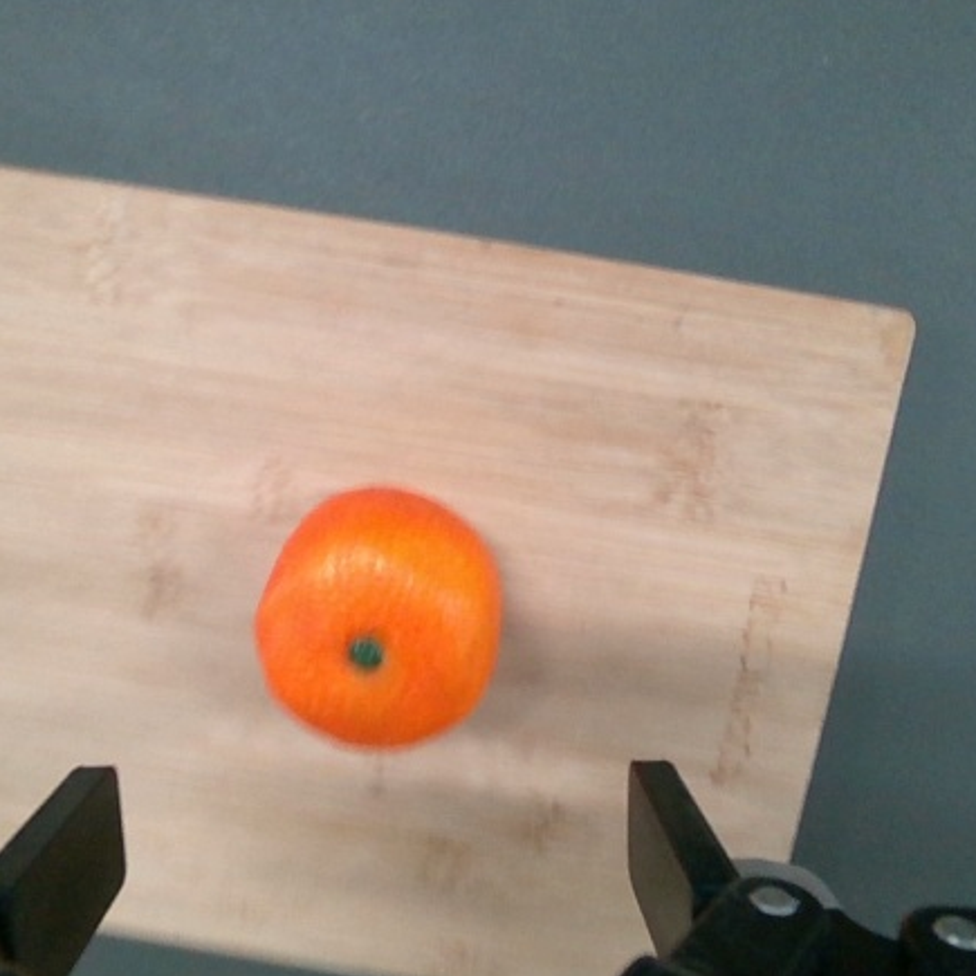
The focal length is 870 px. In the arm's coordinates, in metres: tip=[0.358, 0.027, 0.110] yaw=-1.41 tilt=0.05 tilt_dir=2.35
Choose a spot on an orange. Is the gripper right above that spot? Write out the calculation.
Orange: at (378, 611)
Where the gripper would land: (400, 714)
Error right in the picture ≈ -0.005 m
Error up in the picture ≈ 0.027 m
Picture right, in the arm's axes = (cos(yaw), sin(yaw)) = (cos(-1.41), sin(-1.41)) = (0.160, -0.987)
Picture up, in the arm's axes = (-sin(yaw), cos(yaw)) = (0.987, 0.160)
Move = error right × picture right + error up × picture up = -0.005 × (0.160, -0.987) + 0.027 × (0.987, 0.160) = (0.026, 0.009) m
Goal = tip + move = (0.358, 0.027) + (0.026, 0.009) = (0.384, 0.036) m
Length of the move = √(0.026² + 0.009²) = 0.028 m
Lined up (within 0.02 m)? 0.028 ≥ 0.02, so no
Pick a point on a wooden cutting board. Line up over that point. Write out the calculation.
Wooden cutting board: at (84, 393)
Where the gripper would land: (400, 714)
Error right in the picture ≈ -0.098 m
Error up in the picture ≈ 0.082 m
Picture right, in the arm's axes = (cos(yaw), sin(yaw)) = (cos(-1.41), sin(-1.41)) = (0.160, -0.987)
Picture up, in the arm's axes = (-sin(yaw), cos(yaw)) = (0.987, 0.160)
Move = error right × picture right + error up × picture up = -0.098 × (0.160, -0.987) + 0.082 × (0.987, 0.160) = (0.065, 0.110) m
Goal = tip + move = (0.358, 0.027) + (0.065, 0.110) = (0.423, 0.137) m
Length of the move = √(0.065² + 0.110²) = 0.128 m
Lined up before the move (within 0.02 m)? 0.128 ≥ 0.02, so no
